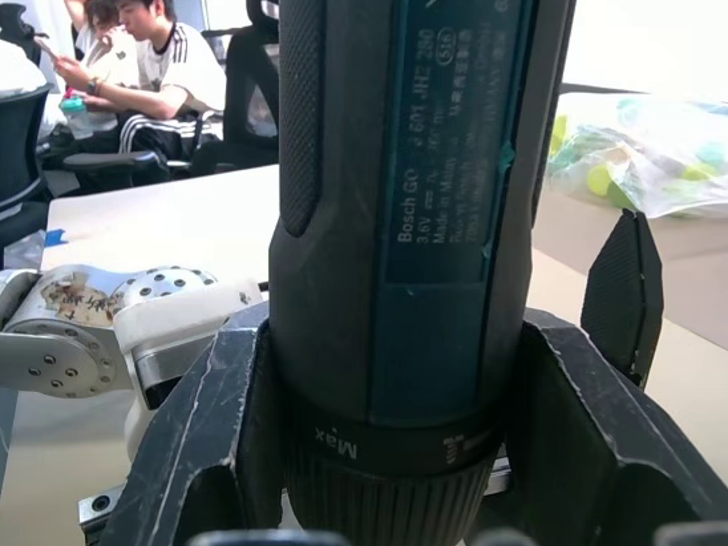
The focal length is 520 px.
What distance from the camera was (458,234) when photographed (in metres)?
0.061

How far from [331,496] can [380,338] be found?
0.030 m

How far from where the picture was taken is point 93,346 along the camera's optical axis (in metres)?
0.248

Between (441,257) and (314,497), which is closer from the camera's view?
(441,257)

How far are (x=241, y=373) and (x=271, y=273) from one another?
0.046ft

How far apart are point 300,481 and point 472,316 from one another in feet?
0.133

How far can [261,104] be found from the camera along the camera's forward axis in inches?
51.74

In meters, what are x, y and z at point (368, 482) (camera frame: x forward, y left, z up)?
(0.075, -0.001, -0.030)

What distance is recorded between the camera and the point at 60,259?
1.532 ft

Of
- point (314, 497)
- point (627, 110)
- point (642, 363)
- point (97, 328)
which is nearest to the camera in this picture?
point (314, 497)

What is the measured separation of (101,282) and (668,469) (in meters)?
0.267

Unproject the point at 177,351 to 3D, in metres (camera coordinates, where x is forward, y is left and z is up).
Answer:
(0.170, 0.061, -0.025)

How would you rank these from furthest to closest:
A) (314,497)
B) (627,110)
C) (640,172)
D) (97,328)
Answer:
(627,110), (640,172), (97,328), (314,497)

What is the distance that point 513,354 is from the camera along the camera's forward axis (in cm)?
7.5

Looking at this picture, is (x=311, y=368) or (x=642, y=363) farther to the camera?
(x=642, y=363)

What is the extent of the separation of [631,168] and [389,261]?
1.688 ft

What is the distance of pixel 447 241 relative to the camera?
6.1 cm

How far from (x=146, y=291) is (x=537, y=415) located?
22.4cm

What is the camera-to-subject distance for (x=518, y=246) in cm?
6.6

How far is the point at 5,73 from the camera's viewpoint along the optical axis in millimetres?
1261

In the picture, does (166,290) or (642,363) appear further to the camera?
(166,290)

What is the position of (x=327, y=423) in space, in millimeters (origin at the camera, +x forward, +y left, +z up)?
(73, 5, -21)

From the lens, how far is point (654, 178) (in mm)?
508
